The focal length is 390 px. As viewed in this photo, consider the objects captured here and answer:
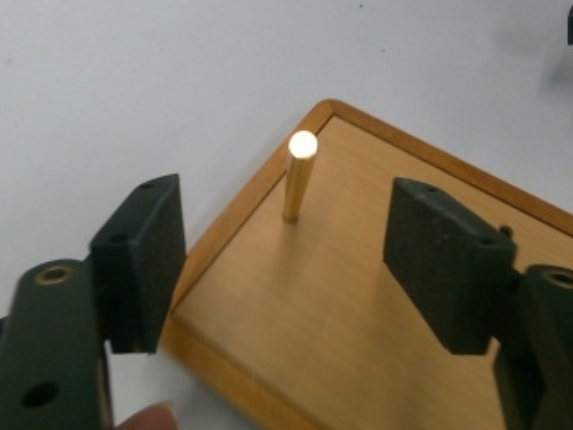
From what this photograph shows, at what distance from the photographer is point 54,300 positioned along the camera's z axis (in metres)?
0.06

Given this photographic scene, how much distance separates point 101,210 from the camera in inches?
6.06

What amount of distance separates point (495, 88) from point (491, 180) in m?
0.07

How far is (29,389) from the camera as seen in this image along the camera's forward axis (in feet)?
0.15

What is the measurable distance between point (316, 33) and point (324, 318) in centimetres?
16.7

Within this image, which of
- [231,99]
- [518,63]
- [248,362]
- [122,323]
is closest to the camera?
[122,323]

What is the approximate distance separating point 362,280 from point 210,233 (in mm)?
59

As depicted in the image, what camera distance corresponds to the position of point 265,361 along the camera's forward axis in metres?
0.13

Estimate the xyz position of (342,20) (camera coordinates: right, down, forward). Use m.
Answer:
(0.033, -0.116, 0.234)

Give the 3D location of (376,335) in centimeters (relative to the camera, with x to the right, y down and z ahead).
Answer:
(3.1, 4.1, 13.5)

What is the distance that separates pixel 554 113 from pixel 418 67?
0.239 ft

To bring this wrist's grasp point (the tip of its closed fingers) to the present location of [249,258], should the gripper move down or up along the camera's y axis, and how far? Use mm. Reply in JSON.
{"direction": "down", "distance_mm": 21}

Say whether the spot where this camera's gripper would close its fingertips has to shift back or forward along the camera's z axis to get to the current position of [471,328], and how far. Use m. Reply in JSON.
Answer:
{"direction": "back", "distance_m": 0.022}

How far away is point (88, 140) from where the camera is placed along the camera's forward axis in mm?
171

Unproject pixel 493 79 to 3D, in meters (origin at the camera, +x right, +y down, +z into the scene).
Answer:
(0.113, -0.074, 0.220)

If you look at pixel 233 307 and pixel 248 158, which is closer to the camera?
pixel 233 307

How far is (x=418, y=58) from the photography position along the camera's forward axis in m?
0.22

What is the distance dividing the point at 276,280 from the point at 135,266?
74 millimetres

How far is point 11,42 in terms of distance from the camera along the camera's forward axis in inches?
7.90

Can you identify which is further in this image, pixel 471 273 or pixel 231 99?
pixel 231 99

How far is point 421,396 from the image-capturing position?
12.7 cm

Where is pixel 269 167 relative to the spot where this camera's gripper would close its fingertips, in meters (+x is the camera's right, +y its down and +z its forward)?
(-0.005, -0.016, 0.059)

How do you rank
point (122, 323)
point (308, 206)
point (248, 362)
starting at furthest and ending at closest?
point (308, 206)
point (248, 362)
point (122, 323)

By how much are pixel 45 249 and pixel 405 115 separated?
0.567ft

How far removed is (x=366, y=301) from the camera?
140mm

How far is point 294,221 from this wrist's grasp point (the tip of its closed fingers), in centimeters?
4.7

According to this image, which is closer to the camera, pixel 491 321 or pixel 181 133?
pixel 491 321
